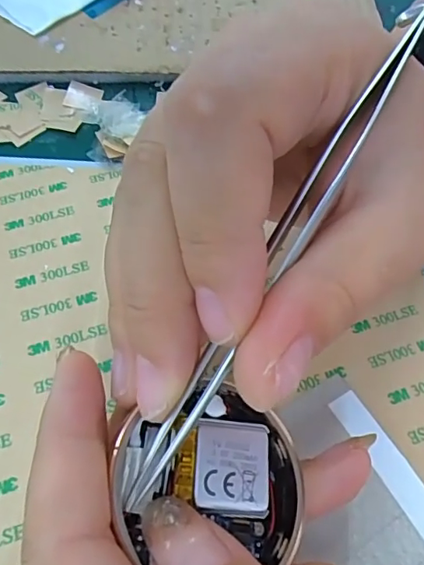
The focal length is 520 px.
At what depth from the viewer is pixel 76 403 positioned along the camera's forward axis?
108 millimetres

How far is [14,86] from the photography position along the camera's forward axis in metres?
0.233

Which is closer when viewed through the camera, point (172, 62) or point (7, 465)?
point (7, 465)

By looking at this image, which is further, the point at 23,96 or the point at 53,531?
the point at 23,96

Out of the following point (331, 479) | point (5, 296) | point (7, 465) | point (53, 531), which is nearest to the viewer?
point (53, 531)

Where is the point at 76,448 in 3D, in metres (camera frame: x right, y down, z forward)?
(-0.026, 0.032, 0.102)

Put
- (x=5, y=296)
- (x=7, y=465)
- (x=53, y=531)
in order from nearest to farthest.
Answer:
(x=53, y=531)
(x=7, y=465)
(x=5, y=296)

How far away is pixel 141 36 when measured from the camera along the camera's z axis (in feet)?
0.780

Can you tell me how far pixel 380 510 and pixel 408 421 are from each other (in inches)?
1.18

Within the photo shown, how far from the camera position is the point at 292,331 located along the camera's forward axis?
0.093 m

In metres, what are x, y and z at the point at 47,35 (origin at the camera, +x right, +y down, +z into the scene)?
(-0.077, -0.116, 0.234)

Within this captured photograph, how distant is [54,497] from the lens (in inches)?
3.74

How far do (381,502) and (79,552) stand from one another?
0.326 ft

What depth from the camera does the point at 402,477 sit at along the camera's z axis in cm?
16.0

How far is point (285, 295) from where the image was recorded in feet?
0.313

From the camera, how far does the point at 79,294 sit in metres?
0.185

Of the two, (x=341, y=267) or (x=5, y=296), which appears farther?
(x=5, y=296)

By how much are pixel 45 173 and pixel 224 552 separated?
16.3 cm

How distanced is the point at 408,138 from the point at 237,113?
52mm

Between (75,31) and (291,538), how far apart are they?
227 millimetres

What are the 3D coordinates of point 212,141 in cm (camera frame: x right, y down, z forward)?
(0.0, -2.3, 8.2)

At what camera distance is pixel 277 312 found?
0.094 metres

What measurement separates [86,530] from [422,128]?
0.107 m
